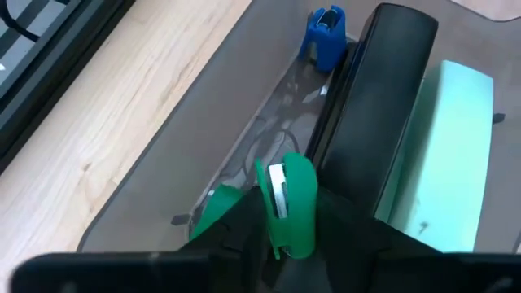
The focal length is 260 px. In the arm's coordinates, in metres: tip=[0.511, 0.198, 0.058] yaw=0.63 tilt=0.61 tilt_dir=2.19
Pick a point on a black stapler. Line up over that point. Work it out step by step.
Black stapler: pixel (378, 97)
Going straight down, the gripper lands at: (286, 195)
Gap right in the picture: about 0.043 m
Gap up in the picture: about 0.043 m
Picture right, in the arm's axes = (cos(yaw), sin(yaw)) = (cos(0.63), sin(0.63)) = (0.808, 0.589)
Picture up, in the arm's axes = (-sin(yaw), cos(yaw)) = (-0.589, 0.808)
Move = gap right * picture right + gap up * picture up = 0.043 * (0.808, 0.589) + 0.043 * (-0.589, 0.808) = (0.009, 0.060) m
New position = tip + move = (0.511, 0.198) + (0.009, 0.060) = (0.520, 0.258) m
Distance to move = sqrt(0.009^2 + 0.060^2) = 0.061 m
Lined up before the move (within 0.02 m)? 0.061 >= 0.02, so no
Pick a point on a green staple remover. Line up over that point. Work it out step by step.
Green staple remover: pixel (290, 203)
Going straight down, the gripper lands at: (286, 195)
Gap right in the picture: about -0.001 m
Gap up in the picture: about -0.004 m
Picture right, in the arm's axes = (cos(yaw), sin(yaw)) = (cos(0.63), sin(0.63)) = (0.808, 0.589)
Picture up, in the arm's axes = (-sin(yaw), cos(yaw)) = (-0.589, 0.808)
Move = gap right * picture right + gap up * picture up = -0.001 * (0.808, 0.589) + (-0.004) * (-0.589, 0.808) = (0.002, -0.004) m
New position = tip + move = (0.511, 0.198) + (0.002, -0.004) = (0.513, 0.194) m
Distance to move = sqrt(0.002^2 + (-0.004)^2) = 0.004 m
Lined up before the move (within 0.02 m)? 0.004 < 0.02, so yes
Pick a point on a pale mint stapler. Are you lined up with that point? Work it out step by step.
Pale mint stapler: pixel (444, 155)
Going straight down, the gripper lands at: (286, 195)
Gap right in the picture: about 0.067 m
Gap up in the picture: about 0.016 m
Picture right, in the arm's axes = (cos(yaw), sin(yaw)) = (cos(0.63), sin(0.63)) = (0.808, 0.589)
Picture up, in the arm's axes = (-sin(yaw), cos(yaw)) = (-0.589, 0.808)
Move = gap right * picture right + gap up * picture up = 0.067 * (0.808, 0.589) + 0.016 * (-0.589, 0.808) = (0.045, 0.052) m
New position = tip + move = (0.511, 0.198) + (0.045, 0.052) = (0.556, 0.250) m
Distance to move = sqrt(0.045^2 + 0.052^2) = 0.069 m
Lined up (within 0.02 m)? 0.069 >= 0.02, so no
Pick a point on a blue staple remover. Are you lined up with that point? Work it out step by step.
Blue staple remover: pixel (326, 37)
Going straight down, the gripper lands at: (286, 195)
Gap right in the picture: about 0.025 m
Gap up in the picture: about 0.086 m
Picture right, in the arm's axes = (cos(yaw), sin(yaw)) = (cos(0.63), sin(0.63)) = (0.808, 0.589)
Picture up, in the arm's axes = (-sin(yaw), cos(yaw)) = (-0.589, 0.808)
Move = gap right * picture right + gap up * picture up = 0.025 * (0.808, 0.589) + 0.086 * (-0.589, 0.808) = (-0.030, 0.084) m
New position = tip + move = (0.511, 0.198) + (-0.030, 0.084) = (0.481, 0.282) m
Distance to move = sqrt((-0.030)^2 + 0.084^2) = 0.089 m
Lined up (within 0.02 m)? 0.089 >= 0.02, so no
